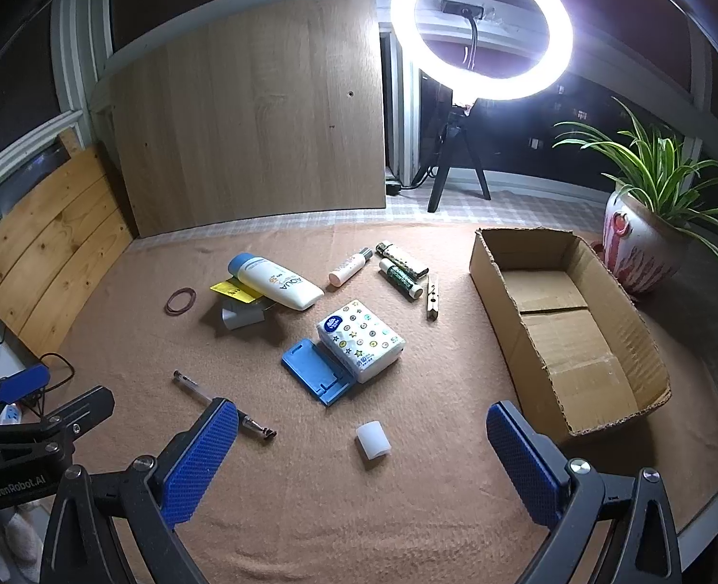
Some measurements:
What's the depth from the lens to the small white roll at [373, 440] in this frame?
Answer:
Approx. 0.217 meters
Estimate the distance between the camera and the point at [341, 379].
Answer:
Approx. 0.269 meters
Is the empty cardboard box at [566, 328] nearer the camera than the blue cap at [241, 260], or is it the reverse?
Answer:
The empty cardboard box
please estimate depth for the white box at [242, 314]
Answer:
Approx. 0.314 meters
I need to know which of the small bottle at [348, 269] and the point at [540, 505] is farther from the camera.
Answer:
The small bottle at [348, 269]
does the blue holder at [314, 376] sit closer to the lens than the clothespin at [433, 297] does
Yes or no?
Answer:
Yes
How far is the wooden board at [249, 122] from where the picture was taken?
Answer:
Approx. 0.417 meters
